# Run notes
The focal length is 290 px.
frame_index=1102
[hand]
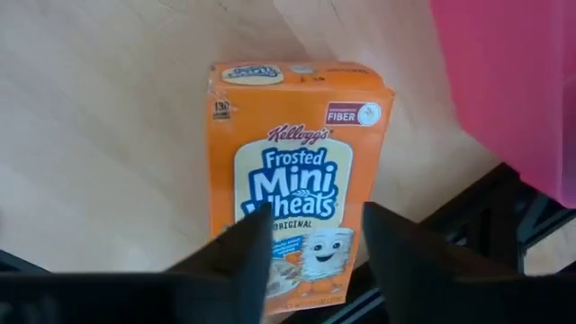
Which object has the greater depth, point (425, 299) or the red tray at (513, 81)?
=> The red tray at (513, 81)
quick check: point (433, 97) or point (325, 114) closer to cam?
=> Point (325, 114)
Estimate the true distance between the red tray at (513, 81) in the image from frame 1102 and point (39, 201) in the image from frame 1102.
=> About 7.8 inches
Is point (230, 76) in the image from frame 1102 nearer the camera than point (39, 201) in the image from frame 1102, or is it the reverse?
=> Point (230, 76) in the image from frame 1102
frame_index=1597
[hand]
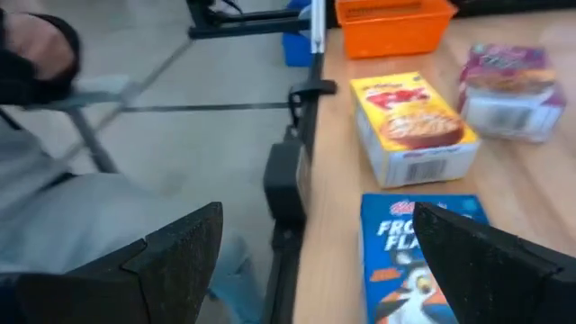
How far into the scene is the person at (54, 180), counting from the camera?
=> About 21.2 inches
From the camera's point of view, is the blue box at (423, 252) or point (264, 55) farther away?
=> Point (264, 55)
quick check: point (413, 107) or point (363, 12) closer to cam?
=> Point (413, 107)
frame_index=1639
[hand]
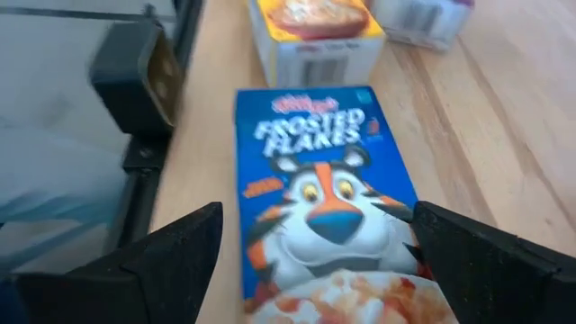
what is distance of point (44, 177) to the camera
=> About 17.1 inches
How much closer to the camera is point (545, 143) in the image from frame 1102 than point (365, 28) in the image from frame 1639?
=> 3.2 inches
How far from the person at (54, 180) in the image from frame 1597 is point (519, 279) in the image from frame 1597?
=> About 26.9 inches
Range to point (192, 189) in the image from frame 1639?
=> About 6.0 inches
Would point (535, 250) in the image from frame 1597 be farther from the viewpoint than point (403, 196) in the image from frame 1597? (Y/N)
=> N
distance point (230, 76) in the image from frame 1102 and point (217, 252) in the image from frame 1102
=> About 2.1 inches
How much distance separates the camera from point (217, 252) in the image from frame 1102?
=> About 2.6 inches
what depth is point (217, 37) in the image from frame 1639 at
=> About 9.2 inches
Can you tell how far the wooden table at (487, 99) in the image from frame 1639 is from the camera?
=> About 8.2 inches
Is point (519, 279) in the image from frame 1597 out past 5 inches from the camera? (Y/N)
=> N
